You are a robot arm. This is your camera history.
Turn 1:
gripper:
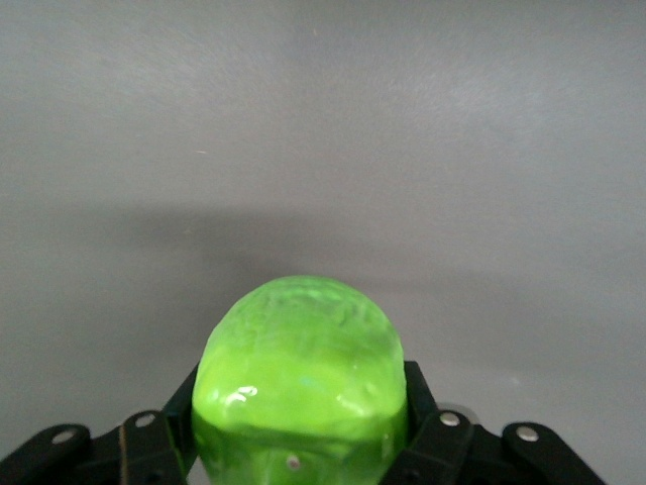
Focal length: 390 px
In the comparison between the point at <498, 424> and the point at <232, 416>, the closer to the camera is the point at <232, 416>.
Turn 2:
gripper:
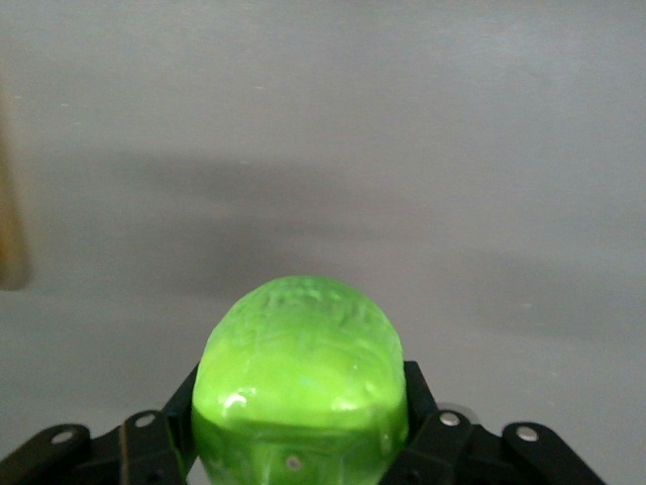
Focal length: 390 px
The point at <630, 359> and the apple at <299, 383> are 40.2 centimetres apart.
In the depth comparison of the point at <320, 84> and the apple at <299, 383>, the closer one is the apple at <299, 383>.
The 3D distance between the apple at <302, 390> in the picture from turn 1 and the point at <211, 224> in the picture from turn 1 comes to 21.7 centimetres.
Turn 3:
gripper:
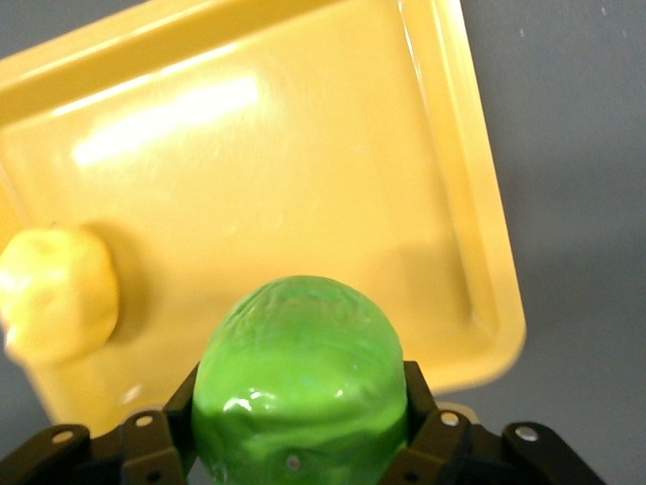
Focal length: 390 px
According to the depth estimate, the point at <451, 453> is 9.4 centimetres from the camera.
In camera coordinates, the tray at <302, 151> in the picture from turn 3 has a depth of 23.6 centimetres.
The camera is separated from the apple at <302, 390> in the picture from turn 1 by 10.5 centimetres.
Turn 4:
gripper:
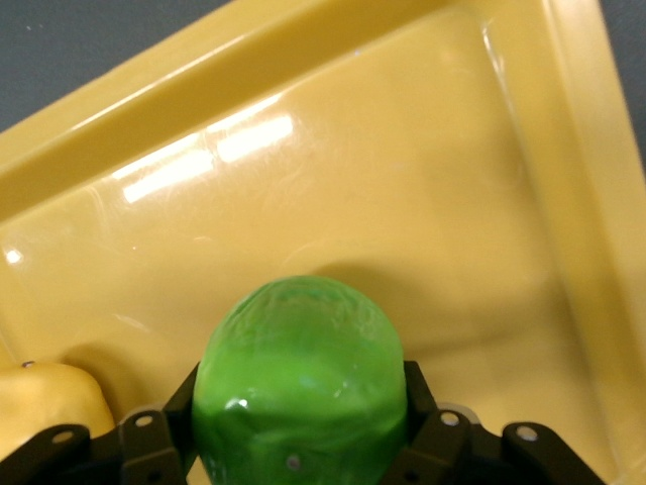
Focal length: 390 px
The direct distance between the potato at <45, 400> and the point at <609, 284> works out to 25.2 centimetres.
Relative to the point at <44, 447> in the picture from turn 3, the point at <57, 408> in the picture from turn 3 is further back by 16.0 centimetres.
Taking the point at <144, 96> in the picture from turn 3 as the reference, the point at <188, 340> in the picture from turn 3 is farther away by 3.7 centimetres.
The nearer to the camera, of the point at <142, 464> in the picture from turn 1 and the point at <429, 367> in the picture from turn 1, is the point at <142, 464> in the picture from turn 1.
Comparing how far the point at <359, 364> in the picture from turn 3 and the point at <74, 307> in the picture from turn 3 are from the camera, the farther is the point at <74, 307> in the picture from turn 3.
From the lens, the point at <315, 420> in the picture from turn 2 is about 10.2 centimetres away.
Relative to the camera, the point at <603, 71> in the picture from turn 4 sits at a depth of 13.2 centimetres.
